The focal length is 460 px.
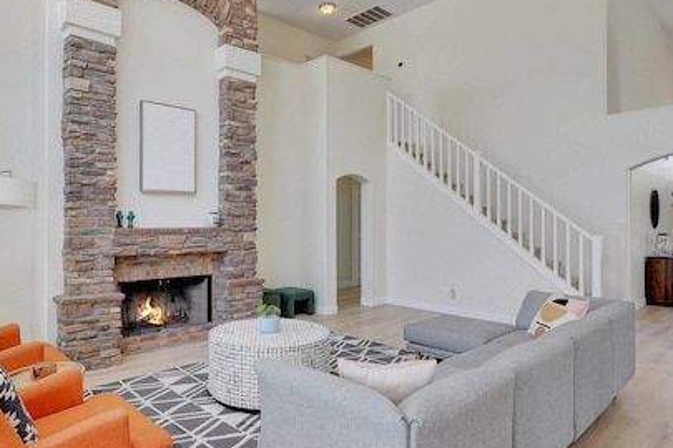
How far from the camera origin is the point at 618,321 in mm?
3395

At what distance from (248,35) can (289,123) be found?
1524 millimetres

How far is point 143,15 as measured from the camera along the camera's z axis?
4882 millimetres

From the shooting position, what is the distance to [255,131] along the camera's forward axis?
577cm

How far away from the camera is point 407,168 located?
748 cm

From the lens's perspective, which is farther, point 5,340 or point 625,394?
point 625,394

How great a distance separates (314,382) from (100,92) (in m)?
3.91

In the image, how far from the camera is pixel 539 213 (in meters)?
7.06

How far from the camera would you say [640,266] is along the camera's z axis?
24.4 feet

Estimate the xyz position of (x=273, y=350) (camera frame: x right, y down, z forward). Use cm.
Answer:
(-46, 90, 324)

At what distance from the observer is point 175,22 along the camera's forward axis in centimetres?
514

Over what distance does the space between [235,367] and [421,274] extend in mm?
4458

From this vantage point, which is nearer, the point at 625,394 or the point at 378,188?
the point at 625,394

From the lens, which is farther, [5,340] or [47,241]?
[47,241]

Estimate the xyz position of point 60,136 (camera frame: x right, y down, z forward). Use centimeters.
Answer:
(-268, -85, 425)

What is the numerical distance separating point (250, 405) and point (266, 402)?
4.59ft

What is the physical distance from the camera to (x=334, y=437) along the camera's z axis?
168 cm

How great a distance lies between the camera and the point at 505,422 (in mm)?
1995

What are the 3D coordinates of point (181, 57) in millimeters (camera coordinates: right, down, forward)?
(-1796, -1926, 5193)

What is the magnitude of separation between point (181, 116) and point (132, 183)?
97 centimetres

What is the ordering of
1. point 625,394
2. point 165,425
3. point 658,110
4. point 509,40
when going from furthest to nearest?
1. point 509,40
2. point 658,110
3. point 625,394
4. point 165,425

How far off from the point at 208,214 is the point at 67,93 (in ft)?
6.48

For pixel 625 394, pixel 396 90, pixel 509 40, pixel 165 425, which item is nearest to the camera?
pixel 165 425
